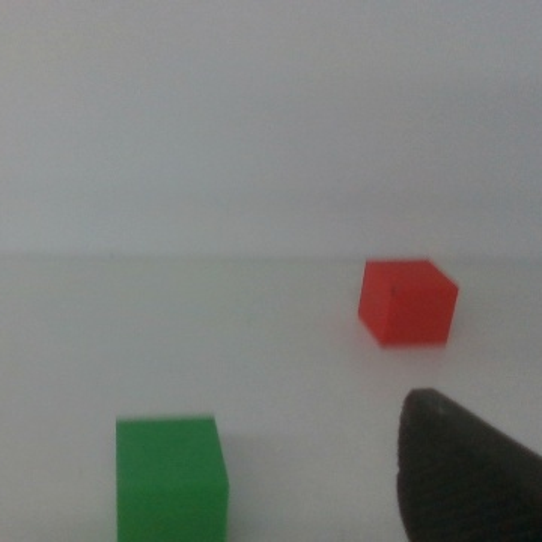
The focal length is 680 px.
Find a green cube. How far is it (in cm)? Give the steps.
Pixel: (170, 476)
Edges: (116, 479), (226, 479)
Span in the image = 226 − 116 = 110 px
Actual span ≈ 4.9 cm
Depth = focal length × actual span / span in the image = 680 × 4.9 / 110 = 30.3 cm
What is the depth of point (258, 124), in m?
0.601
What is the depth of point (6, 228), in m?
0.640
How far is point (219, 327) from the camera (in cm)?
51.4
